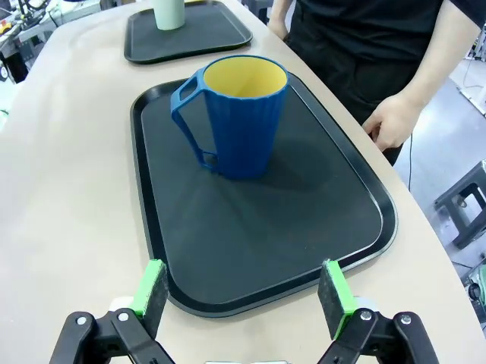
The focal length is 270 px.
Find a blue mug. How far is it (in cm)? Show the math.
Pixel: (244, 87)
Opposite edges: (171, 99), (277, 125)
Size in pixels = sqrt((277 - 171)^2 + (125 - 99)^2) = 109 px
Physical size ≈ 10.4 cm
Distance from the camera = focal length * physical size / size in pixels = 270 * 10.4 / 109 = 25.8 cm
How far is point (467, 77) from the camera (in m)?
2.333
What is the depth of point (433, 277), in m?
0.248
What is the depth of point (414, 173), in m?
1.492
